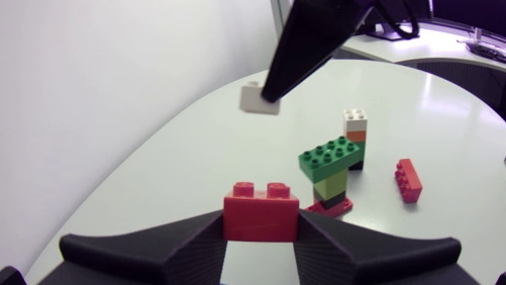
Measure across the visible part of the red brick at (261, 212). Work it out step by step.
Real size ≈ 3.2 cm
Endpoints: (223, 212), (298, 212)
Size in the image = 298 - 223 = 75 px
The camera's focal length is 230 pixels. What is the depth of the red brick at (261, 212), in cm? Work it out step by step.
Depth = focal length × real size / size in the image = 230 × 3.2 / 75 = 9.8 cm
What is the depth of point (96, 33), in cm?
40.6
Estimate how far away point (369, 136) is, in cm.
41.0
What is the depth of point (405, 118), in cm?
43.0
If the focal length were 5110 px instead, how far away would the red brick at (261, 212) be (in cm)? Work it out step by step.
Depth = focal length × real size / size in the image = 5110 × 3.2 / 75 = 218.0 cm
